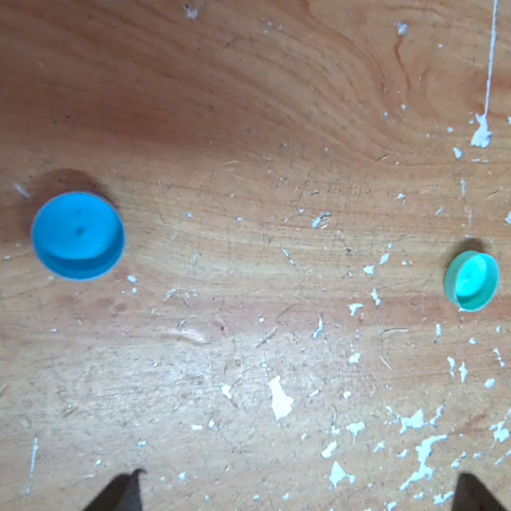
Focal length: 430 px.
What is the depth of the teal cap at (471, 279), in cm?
19.4
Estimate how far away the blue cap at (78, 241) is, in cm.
13.0
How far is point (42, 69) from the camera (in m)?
0.126
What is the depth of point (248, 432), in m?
0.183
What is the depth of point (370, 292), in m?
0.188
